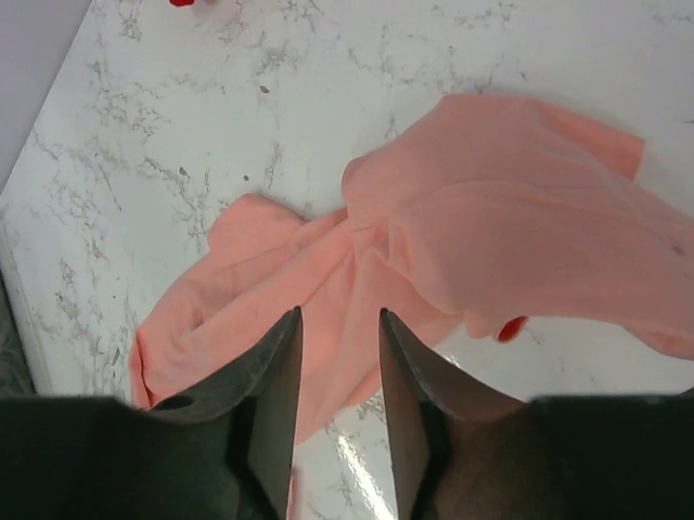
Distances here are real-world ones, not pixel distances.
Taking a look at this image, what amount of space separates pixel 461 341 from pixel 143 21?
498 mm

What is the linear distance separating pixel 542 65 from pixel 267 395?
10.33 inches

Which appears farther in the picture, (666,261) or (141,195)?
(141,195)

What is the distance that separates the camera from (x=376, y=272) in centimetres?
25.4

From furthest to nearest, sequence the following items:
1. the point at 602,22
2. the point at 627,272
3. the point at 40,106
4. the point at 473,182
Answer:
the point at 40,106 → the point at 602,22 → the point at 473,182 → the point at 627,272

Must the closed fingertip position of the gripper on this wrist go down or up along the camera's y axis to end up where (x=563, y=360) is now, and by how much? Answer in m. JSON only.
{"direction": "down", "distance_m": 0.037}

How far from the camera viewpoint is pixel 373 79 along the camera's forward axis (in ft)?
1.039

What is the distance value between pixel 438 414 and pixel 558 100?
0.809ft

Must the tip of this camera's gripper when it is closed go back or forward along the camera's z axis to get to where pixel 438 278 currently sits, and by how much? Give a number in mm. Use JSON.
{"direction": "forward", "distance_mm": 56}

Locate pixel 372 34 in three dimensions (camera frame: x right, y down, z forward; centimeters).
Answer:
(2.1, -17.2, 31.8)

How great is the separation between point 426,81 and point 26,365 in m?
0.684

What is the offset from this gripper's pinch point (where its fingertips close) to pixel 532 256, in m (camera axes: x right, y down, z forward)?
(0.084, -0.023, 0.035)

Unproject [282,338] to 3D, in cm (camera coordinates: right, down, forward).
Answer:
(-1.7, 2.1, 11.4)

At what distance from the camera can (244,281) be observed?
1.221 feet

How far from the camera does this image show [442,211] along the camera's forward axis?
8.28 inches

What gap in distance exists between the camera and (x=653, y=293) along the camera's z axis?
16.9 centimetres

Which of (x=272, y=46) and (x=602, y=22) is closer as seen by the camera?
(x=602, y=22)

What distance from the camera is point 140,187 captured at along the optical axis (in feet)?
1.571

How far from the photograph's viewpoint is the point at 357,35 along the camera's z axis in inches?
12.81

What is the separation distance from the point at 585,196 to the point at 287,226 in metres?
0.216

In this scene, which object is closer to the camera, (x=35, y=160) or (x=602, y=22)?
(x=602, y=22)

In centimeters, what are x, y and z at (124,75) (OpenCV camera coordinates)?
(-26.5, -22.3, 50.3)

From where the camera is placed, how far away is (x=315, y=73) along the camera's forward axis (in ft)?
1.139

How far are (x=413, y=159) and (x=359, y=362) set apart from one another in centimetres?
13.1

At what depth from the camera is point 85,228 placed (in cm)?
54.5

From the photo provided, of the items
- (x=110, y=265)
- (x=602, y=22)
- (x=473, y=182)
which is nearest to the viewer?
(x=473, y=182)

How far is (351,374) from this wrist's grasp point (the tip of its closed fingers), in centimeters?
13.8
